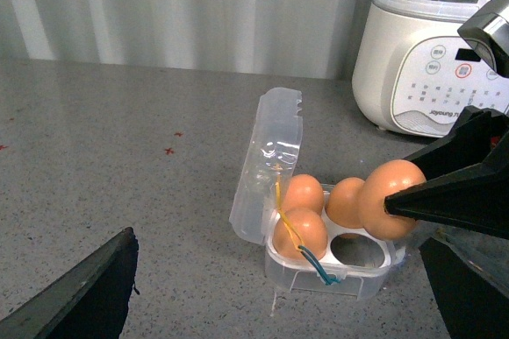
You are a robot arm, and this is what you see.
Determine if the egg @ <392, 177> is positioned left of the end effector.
No
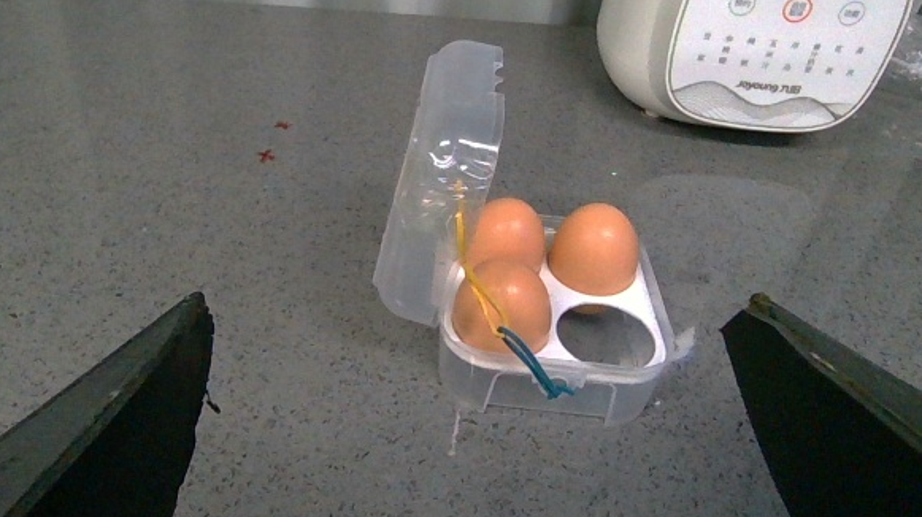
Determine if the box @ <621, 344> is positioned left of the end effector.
No
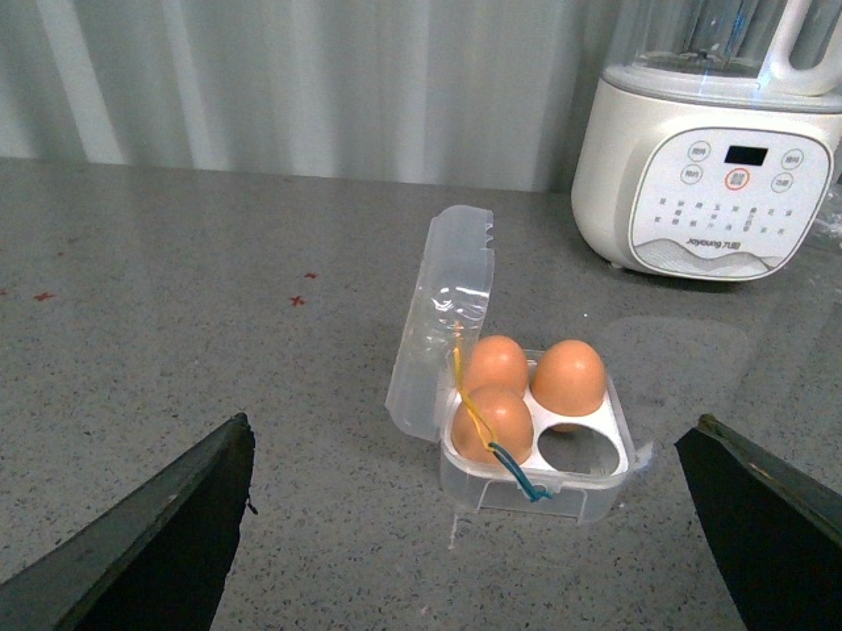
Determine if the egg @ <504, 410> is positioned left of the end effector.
No
